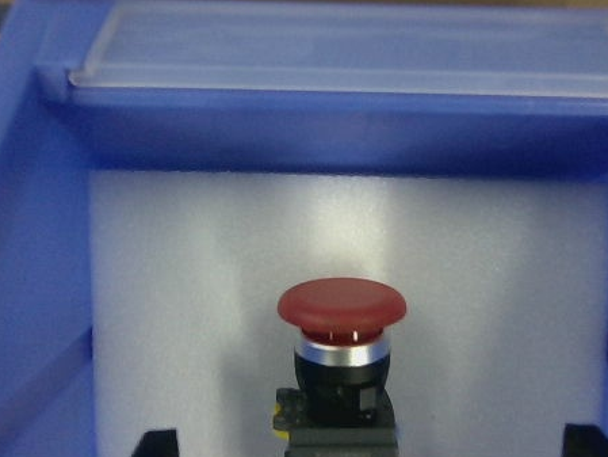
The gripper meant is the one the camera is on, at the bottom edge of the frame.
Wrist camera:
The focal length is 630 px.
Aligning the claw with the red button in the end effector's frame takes 6 millimetres left and 28 millimetres up.
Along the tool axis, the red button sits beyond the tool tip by 22 millimetres.
